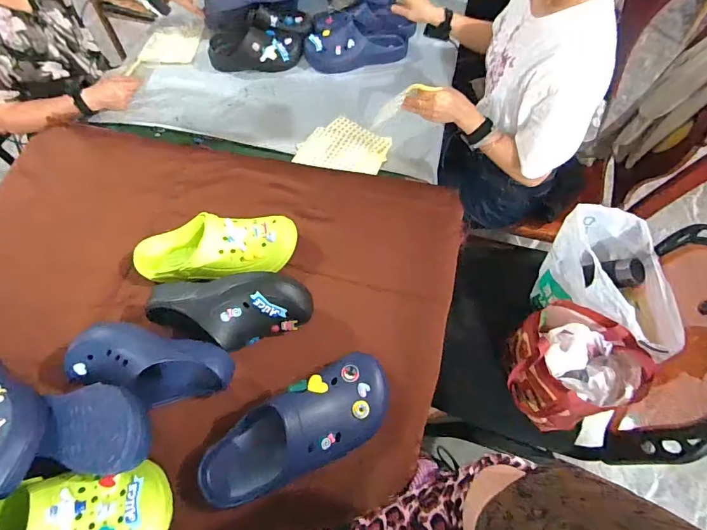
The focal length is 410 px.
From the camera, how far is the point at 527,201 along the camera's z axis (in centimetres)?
104.7

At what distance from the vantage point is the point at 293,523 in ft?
1.971

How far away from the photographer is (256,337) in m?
0.680

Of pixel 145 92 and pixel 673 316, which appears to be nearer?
pixel 673 316

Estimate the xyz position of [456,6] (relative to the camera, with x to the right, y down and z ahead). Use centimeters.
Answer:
(35.8, -89.9, 142.0)

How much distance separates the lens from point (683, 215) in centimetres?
173.9

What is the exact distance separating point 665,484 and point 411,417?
1.124 meters

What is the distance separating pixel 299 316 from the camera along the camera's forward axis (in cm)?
67.7

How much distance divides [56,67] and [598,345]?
1534mm

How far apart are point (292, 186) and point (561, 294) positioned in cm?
65.5

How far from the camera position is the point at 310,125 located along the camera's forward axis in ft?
3.568

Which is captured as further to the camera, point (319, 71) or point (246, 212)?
point (319, 71)

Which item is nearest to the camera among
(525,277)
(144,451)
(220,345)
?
(144,451)

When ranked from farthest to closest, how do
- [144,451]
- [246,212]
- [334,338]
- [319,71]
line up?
[319,71] > [246,212] > [334,338] > [144,451]

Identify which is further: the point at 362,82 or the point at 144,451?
the point at 362,82

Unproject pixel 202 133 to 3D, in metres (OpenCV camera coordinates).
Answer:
(-0.402, -0.350, 1.084)

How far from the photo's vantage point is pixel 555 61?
719 mm

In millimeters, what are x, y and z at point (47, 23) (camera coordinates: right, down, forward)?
(-818, -648, 1093)

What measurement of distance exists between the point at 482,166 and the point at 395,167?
0.810ft

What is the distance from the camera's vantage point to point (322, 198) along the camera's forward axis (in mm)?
874

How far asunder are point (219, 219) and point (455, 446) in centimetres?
101.8

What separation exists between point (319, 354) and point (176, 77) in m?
0.980

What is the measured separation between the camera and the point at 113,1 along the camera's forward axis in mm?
1855
